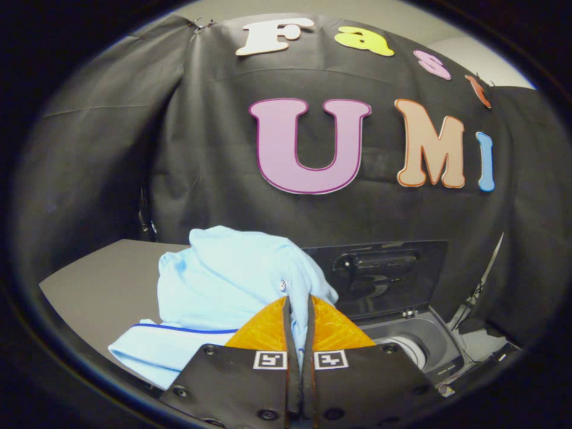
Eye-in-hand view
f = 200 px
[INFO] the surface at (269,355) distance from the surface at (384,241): 0.567 metres
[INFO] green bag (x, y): Green bag not found
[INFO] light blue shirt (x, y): (227,280)
